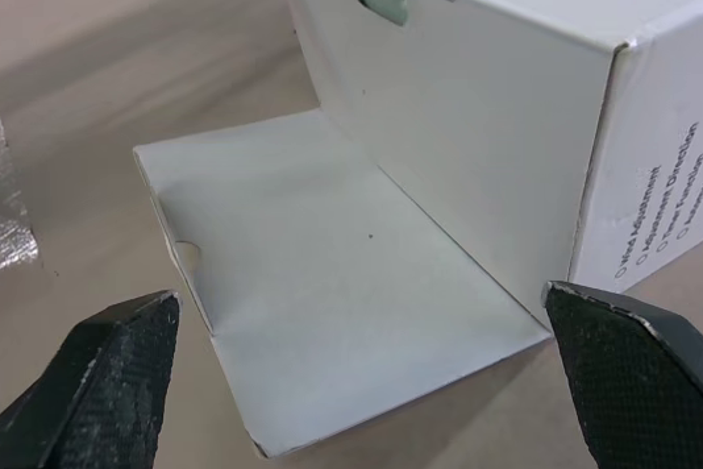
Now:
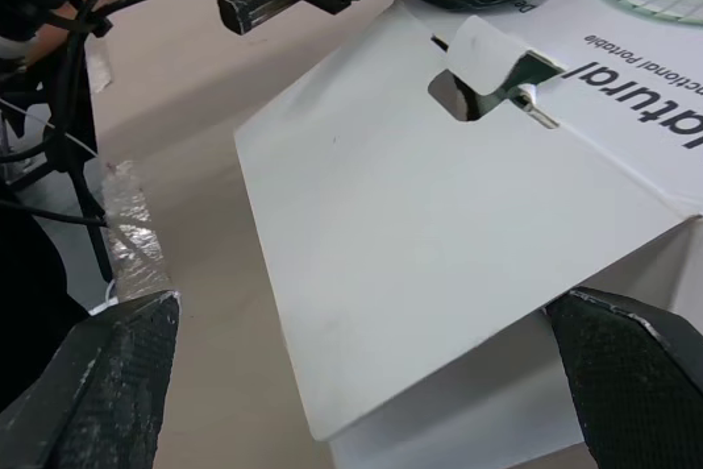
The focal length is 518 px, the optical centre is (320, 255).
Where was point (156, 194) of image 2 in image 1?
[25, 148]
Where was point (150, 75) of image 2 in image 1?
[25, 26]
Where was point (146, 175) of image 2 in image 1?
[15, 129]
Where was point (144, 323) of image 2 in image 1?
on the gripper
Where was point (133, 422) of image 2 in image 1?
on the gripper
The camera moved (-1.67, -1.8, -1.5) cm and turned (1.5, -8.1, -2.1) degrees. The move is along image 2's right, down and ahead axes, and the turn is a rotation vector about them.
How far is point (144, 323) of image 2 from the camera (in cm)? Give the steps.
In image 1: it moves with the camera, so can't triangulate
Estimated depth ≈ 8.3 cm
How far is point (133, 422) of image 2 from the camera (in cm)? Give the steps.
In image 1: it moves with the camera, so can't triangulate
Estimated depth ≈ 7.5 cm
